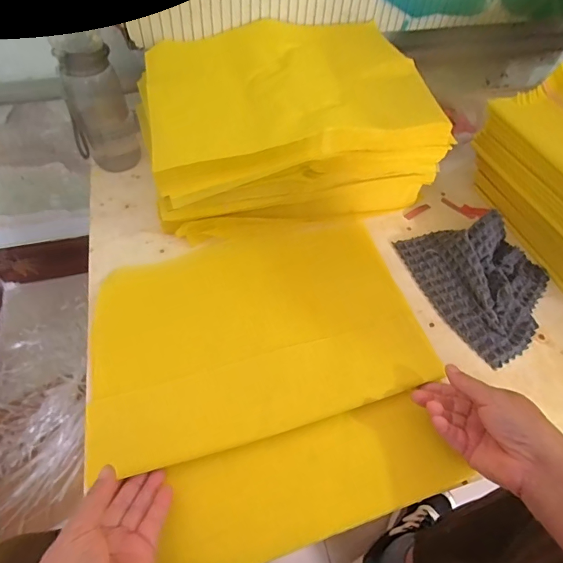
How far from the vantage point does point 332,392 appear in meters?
0.41

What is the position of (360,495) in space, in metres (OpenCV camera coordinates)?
(0.074, 0.199, 0.367)

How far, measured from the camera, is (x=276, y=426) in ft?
1.29

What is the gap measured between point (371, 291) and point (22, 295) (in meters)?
0.90

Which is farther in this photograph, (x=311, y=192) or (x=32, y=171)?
(x=32, y=171)

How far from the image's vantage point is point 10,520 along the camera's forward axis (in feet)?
2.26

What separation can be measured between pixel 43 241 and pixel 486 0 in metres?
1.02

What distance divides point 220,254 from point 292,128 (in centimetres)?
17.7

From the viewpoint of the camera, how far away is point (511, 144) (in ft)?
1.63

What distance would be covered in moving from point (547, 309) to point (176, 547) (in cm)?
48.1

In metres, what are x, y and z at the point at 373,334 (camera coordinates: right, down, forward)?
(0.105, 0.060, 0.449)

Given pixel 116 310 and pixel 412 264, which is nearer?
pixel 116 310

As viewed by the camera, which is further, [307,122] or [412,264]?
[412,264]

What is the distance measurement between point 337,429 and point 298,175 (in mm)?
300

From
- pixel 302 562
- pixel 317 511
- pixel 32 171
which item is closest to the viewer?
pixel 317 511

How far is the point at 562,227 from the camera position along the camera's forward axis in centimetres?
46.6

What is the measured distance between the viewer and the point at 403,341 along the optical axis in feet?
1.45

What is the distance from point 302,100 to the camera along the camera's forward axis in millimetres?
490

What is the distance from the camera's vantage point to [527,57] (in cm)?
89.7

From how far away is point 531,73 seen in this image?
36.08 inches

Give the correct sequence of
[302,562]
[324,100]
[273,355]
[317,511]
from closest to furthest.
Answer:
[317,511] < [273,355] < [324,100] < [302,562]

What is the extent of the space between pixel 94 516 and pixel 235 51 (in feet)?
1.83

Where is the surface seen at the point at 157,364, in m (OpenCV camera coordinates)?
(-0.137, 0.091, 0.435)
